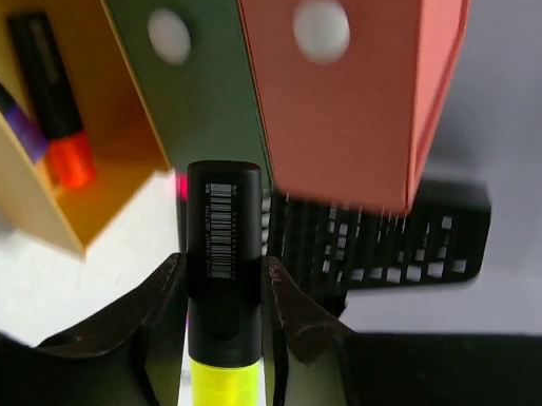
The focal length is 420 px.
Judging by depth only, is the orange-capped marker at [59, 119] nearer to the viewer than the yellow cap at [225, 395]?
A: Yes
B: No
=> B
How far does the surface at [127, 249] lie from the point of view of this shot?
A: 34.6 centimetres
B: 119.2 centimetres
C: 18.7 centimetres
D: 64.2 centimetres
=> A
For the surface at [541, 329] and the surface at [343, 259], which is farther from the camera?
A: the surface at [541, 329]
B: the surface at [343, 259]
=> A
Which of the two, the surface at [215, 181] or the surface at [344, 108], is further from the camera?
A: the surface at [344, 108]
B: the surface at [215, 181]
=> A
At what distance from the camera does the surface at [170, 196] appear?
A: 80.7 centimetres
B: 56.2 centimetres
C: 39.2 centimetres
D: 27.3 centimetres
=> C
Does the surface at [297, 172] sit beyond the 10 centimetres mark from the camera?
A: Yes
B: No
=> A
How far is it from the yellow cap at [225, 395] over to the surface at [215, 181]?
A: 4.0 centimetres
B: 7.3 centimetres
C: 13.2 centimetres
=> B
